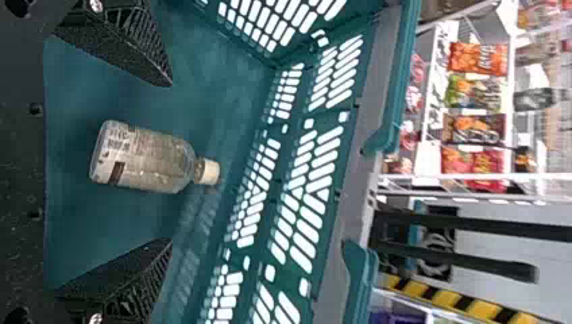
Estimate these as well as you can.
Query: With the gripper camera view in mind, would the beige-capped bottle be narrower than 3.5 centimeters?
(A) No (B) Yes
Result: (A) No
Query: To be placed on the basket near 74,223, does the beige-capped bottle have to go down or up in the frame?
(A) up (B) down
Result: (B) down
